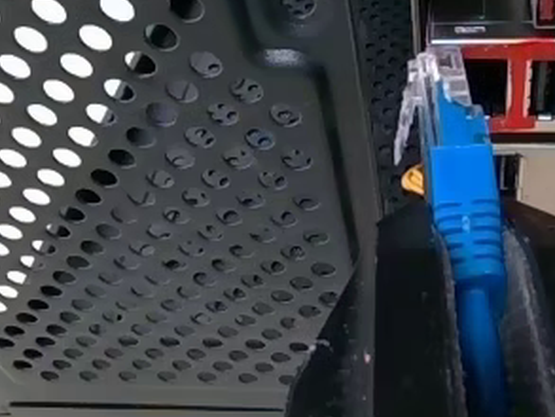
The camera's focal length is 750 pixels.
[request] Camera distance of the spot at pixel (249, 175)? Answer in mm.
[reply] approx. 129mm
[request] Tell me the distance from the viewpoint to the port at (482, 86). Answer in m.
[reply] approx. 0.110m
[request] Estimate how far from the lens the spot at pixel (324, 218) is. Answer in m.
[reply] approx. 0.135m
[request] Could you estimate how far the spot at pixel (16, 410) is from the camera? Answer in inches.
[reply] approx. 8.4in
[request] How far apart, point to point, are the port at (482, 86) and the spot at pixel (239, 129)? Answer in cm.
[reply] approx. 3.9cm
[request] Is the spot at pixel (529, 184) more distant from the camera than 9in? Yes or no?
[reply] no
